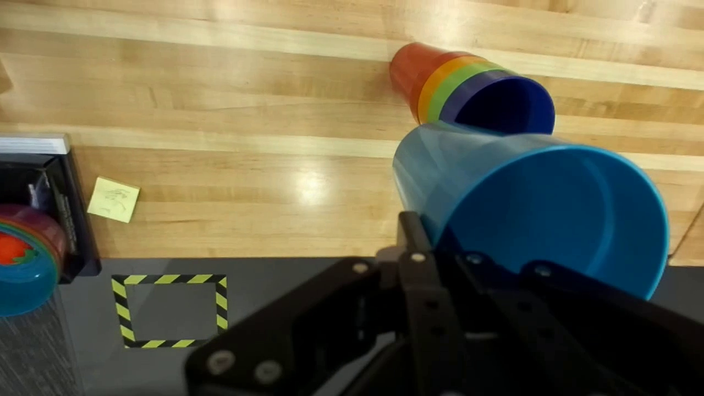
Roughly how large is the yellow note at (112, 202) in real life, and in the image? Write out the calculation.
Actual span ≈ 5.0 cm
Edges: (108, 218), (118, 182)
Span in pixels = √((118 - 108)² + (218 - 182)²) = 37 px
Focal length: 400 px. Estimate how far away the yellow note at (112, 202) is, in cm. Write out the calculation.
Depth = focal length · actual span / span in pixels = 400 · 5.0 / 37 = 54.1 cm
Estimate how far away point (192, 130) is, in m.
0.512
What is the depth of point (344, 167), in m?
0.572
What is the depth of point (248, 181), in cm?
55.8
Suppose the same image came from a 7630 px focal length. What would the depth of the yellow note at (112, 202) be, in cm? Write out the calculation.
Depth = focal length · actual span / span in pixels = 7630 · 5.0 / 37 = 1031.1 cm
